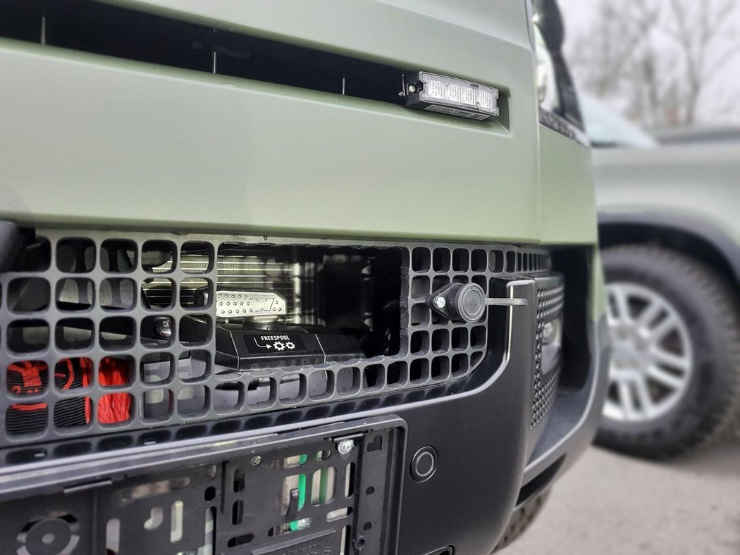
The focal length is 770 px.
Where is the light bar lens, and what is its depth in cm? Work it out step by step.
Position in the image: (450, 96)
Endpoints: (405, 87), (498, 105)
Apparent span = sqrt((498 - 405)^2 + (105 - 87)^2) = 95 px
Real span: about 8.7 cm
Depth = focal length * real span / apparent span = 770 * 8.7 / 95 = 70.5 cm
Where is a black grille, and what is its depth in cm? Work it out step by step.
Position in the image: (545, 375)
Endpoints: (536, 425), (551, 277)
Apparent span = sqrt((551 - 536)^2 + (425 - 277)^2) = 149 px
Real span: about 17.3 cm
Depth = focal length * real span / apparent span = 770 * 17.3 / 149 = 89.4 cm
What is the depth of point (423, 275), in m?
0.71
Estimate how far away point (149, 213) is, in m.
0.56
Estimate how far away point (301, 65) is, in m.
0.65
